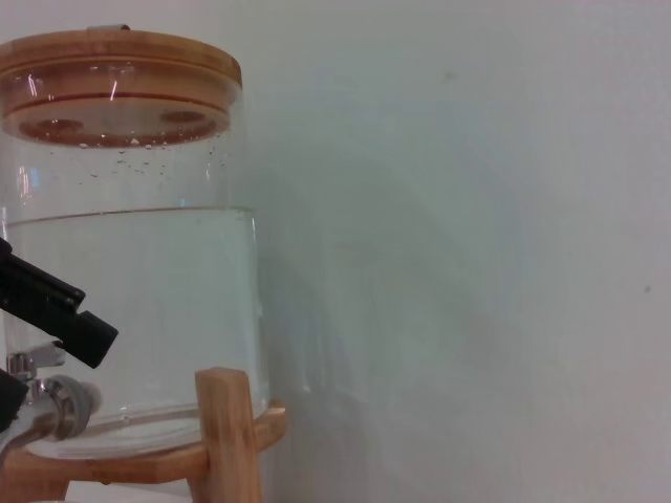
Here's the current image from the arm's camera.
| the wooden lid at (116,85) distance to camera | 0.34 meters |
| z offset the spot at (401,455) from the spot at (74,217) | 0.12 meters |
| additional distance the spot at (318,227) beyond the spot at (632,315) | 0.10 meters |
